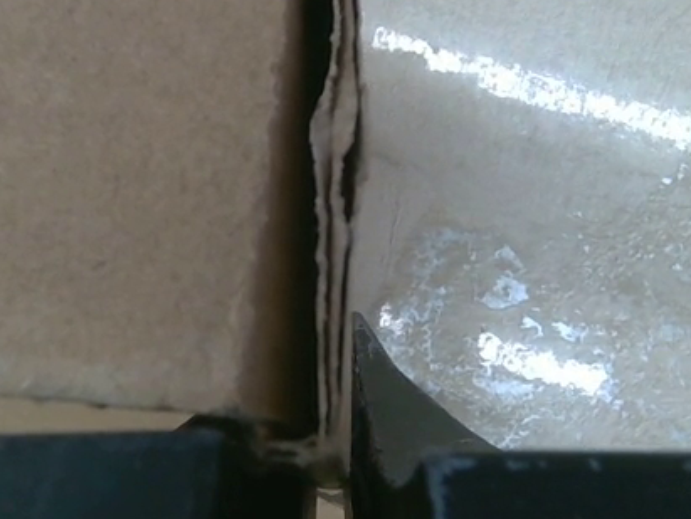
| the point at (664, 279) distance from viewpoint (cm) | 24 |
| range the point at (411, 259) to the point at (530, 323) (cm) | 5 |
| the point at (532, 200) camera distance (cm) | 24 |
